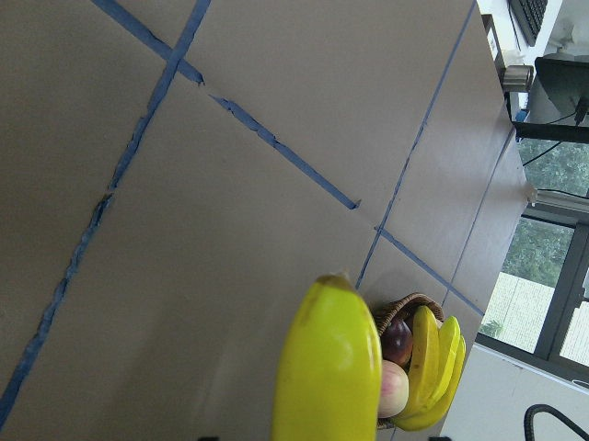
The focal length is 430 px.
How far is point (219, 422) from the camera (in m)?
0.450
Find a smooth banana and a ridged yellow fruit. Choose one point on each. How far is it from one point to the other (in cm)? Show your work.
Smooth banana: at (421, 376), depth ≈ 64.6 cm
Ridged yellow fruit: at (424, 420), depth ≈ 67.4 cm
Offset across the image ≈ 8.1 cm
Depth offset = 67.4 - 64.6 = 2.8 cm
Distance = √(offset across the image² + depth offset²) = √(8.1² + 2.8²) = 8.6 cm
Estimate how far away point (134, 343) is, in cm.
34.5
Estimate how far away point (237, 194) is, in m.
0.389
